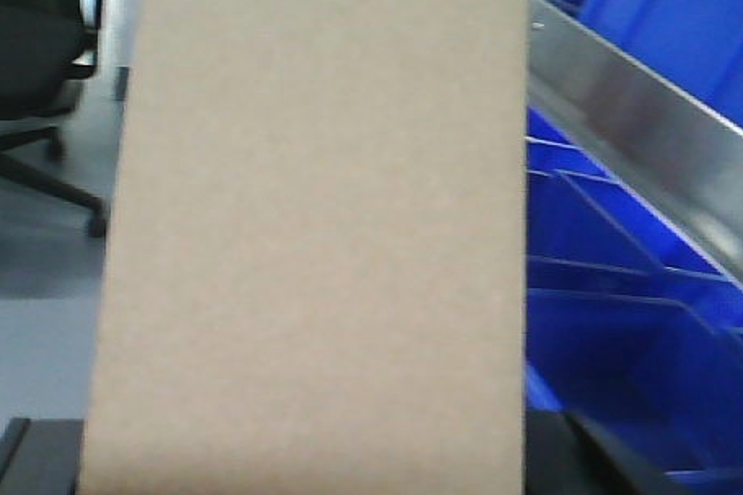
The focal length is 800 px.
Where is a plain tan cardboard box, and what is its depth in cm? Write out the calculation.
Location: (315, 259)
Endpoints: (104, 272), (523, 278)
Apparent span = √((523 - 104)² + (278 - 272)²) = 419 px
Actual span ≈ 4.5 cm
Distance = focal length · actual span / apparent span = 800 · 4.5 / 419 = 8.6 cm
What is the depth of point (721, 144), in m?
0.650
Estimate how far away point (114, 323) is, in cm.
8.4
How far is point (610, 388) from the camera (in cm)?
123.0
